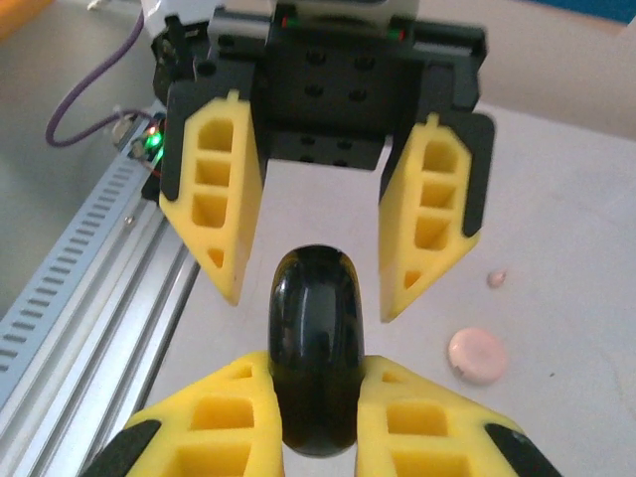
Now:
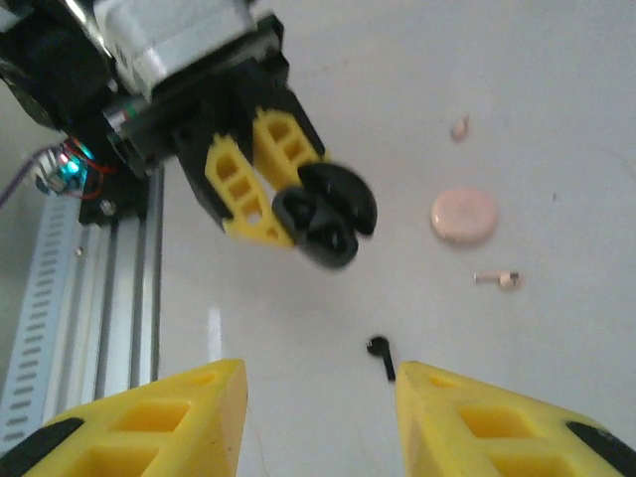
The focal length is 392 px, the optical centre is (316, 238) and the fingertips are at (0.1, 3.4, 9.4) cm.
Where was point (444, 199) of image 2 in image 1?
[468, 334]
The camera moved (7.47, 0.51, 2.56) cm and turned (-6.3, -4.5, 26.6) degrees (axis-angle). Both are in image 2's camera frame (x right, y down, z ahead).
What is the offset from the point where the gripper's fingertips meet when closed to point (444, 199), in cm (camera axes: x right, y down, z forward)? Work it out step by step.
Same point in image 1: (468, 334)
Lens distortion: small
With the camera's turn undone = (468, 334) rotated by (6.3, 4.5, -26.6) degrees = (520, 207)
Disparity in x = 520 - 444 = 76 px
Pixels from centre = 520 - 316 = 204 px
Depth = (focal length · move right - pixels from centre · move ahead) / disparity = (392 · 7.47 - 204 · 2.56) / 76 = (2928.24 - 522.24) / 76 = 2406 / 76 = 31.7 cm
Right of the camera ≈ 10.5 cm
Down from the camera ≈ -3.2 cm
Offset = (right, down, depth) - fingertips = (10.5, -3.2, 31.7) - (0.1, 3.4, 9.4) = (10.4, -6.6, 22.3) cm
Between the fingers? no
